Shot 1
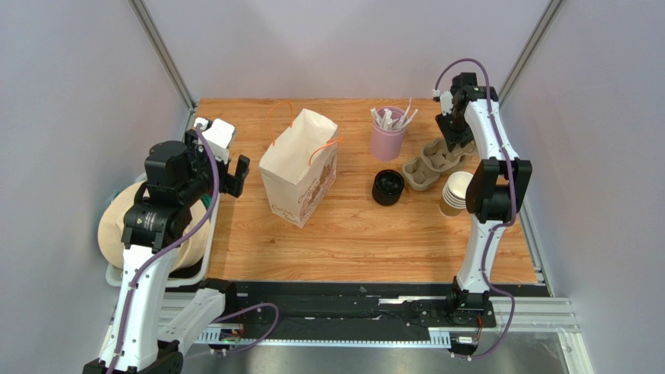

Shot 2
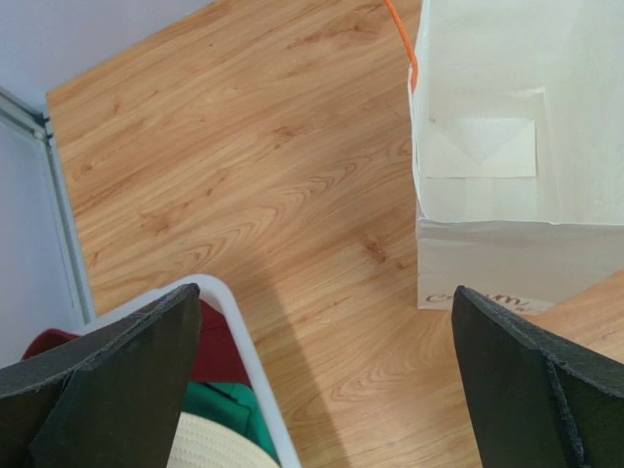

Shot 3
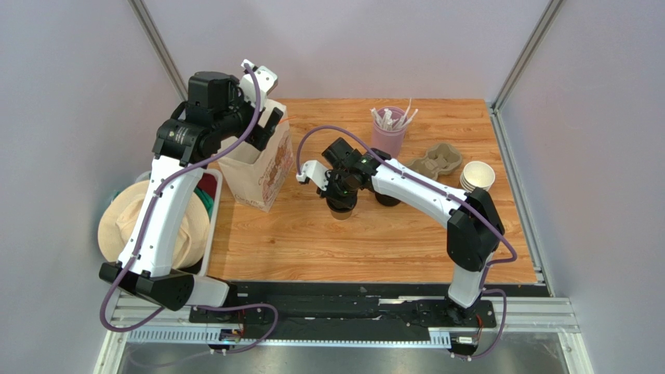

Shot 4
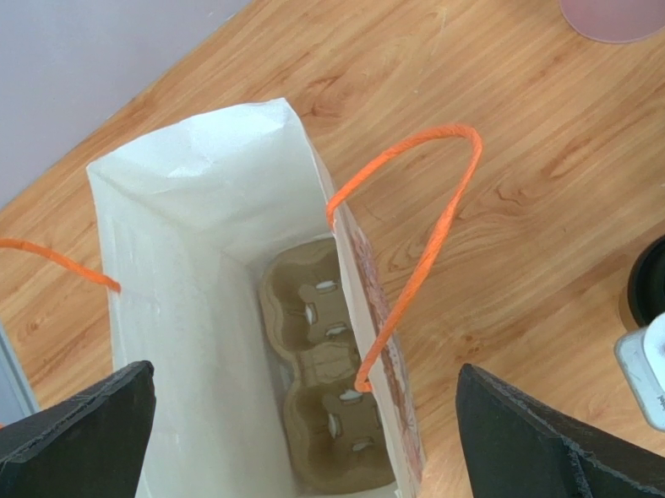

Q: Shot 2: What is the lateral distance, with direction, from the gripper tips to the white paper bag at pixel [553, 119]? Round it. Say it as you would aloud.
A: Eight inches to the right
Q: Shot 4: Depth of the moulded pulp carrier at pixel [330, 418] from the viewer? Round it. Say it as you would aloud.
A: Nineteen inches
